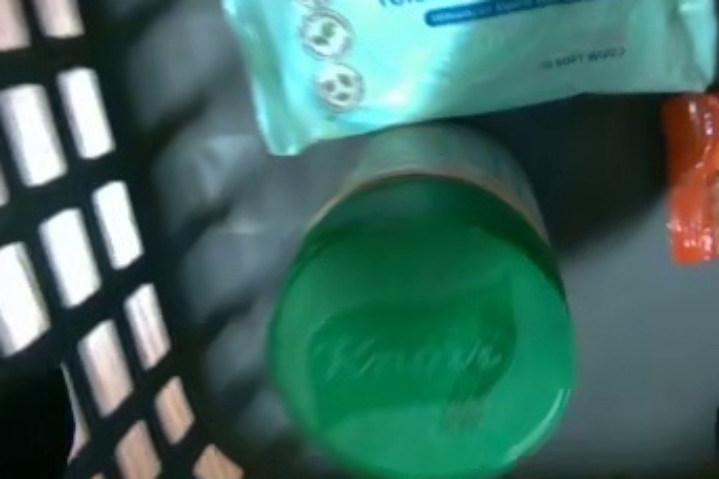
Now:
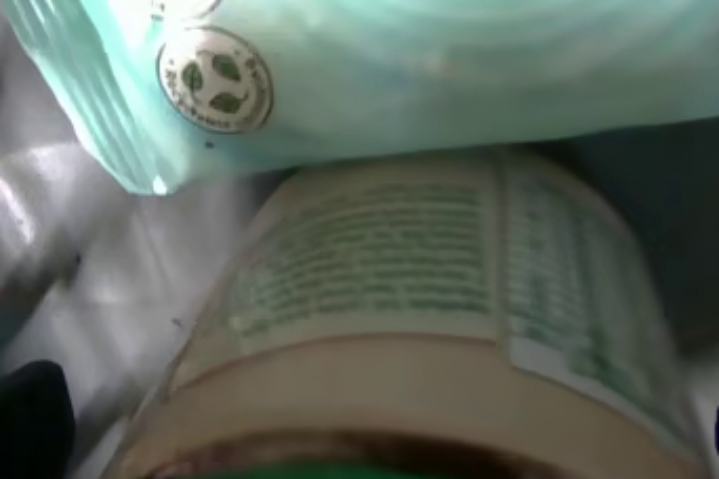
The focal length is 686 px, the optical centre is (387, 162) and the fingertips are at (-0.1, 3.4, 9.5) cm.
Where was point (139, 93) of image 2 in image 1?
[302, 94]
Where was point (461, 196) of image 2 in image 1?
[443, 134]
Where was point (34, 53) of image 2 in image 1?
[251, 79]
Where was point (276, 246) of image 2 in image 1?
[369, 154]
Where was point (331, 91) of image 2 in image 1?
[389, 90]
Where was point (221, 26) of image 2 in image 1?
[346, 63]
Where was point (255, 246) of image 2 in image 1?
[355, 162]
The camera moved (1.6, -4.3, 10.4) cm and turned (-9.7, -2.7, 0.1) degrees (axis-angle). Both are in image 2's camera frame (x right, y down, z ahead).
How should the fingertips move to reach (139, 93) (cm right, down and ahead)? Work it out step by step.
Match in image 1: (302, 94)
Lens distortion: small
Corrected for the turn = (302, 94) rotated by (9.7, 2.7, -0.1) degrees = (332, -26)
Parallax in x = 332 - 139 = 193 px
Pixels from centre = 332 - 387 = -55 px
Depth = (focal length * move right - pixels from centre * move ahead) / parallax = (686 * 1.6 - (-55) * 10.4) / 193 = (1097.6 - (-572)) / 193 = 1669.6 / 193 = 8.7 cm
Right of the camera = (x - centre x) * depth / focal length = (139 - 387) * 8.7 / 686 = -3.1 cm
Down from the camera = (y - centre y) * depth / focal length = (93 - 162) * 8.7 / 686 = -0.9 cm
From the fingertips = (right, down, depth) - fingertips = (-3.1, -0.9, 8.7) - (-0.1, 3.4, 9.5) = (-3.0, -4.3, -0.8) cm
Between the fingers? no
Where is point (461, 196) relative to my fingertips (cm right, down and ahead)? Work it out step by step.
Match in image 1: (443, 134)
Lens distortion: small
Corrected for the turn = (443, 134) rotated by (9.7, 2.7, -0.1) degrees = (477, 15)
Parallax in y = 15 - 196 = -181 px
Pixels from centre = 15 - 162 = -147 px
Depth = (focal length * move down - pixels from centre * move ahead) / parallax = (686 * (-4.3) - (-147) * 10.4) / (-181) = (-2949.8 - (-1528.8)) / (-181) = -1421 / (-181) = 7.9 cm
Right of the camera = (x - centre x) * depth / focal length = (461 - 387) * 7.9 / 686 = 0.9 cm
Down from the camera = (y - centre y) * depth / focal length = (196 - 162) * 7.9 / 686 = 0.4 cm
From the fingertips = (right, down, depth) - fingertips = (0.9, 0.4, 7.9) - (-0.1, 3.4, 9.5) = (1.0, -3.0, -1.6) cm
Between the fingers? no
